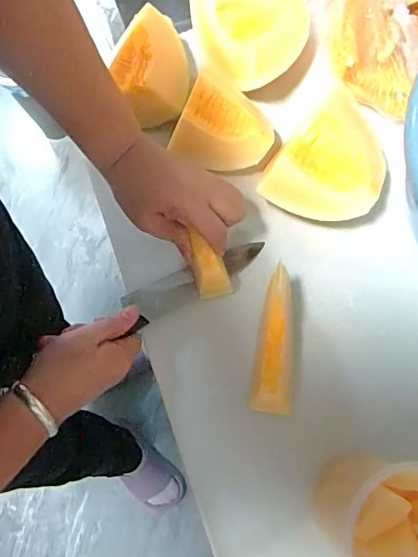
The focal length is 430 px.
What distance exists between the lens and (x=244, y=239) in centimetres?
46.8

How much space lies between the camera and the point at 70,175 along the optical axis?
1.450 meters

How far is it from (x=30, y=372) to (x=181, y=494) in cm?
87.8

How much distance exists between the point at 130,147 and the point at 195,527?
1074 millimetres

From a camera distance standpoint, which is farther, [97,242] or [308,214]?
[97,242]

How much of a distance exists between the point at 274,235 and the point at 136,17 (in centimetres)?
29.7

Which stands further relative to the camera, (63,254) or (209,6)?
(63,254)

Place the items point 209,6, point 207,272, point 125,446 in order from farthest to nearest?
1. point 125,446
2. point 209,6
3. point 207,272

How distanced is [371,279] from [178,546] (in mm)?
989

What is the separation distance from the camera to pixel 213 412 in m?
0.428

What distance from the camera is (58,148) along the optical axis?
4.754 feet

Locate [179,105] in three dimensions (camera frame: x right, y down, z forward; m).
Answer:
(-0.032, -0.185, 0.465)

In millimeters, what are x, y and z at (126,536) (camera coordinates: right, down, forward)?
(-217, 676, 1117)

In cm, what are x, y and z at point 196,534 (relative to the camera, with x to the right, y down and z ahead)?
(-3.2, 67.3, 112.2)

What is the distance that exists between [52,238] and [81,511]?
2.621 feet

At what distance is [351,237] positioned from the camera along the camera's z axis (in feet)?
1.524

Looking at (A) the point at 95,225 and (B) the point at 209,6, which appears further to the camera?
(A) the point at 95,225

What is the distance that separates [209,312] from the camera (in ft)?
1.508

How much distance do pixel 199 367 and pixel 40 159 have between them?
1.239 m

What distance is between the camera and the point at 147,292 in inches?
17.59

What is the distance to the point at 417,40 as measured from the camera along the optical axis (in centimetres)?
44.9

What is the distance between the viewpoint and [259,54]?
1.547 feet

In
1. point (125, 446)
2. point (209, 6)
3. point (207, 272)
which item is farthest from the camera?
point (125, 446)
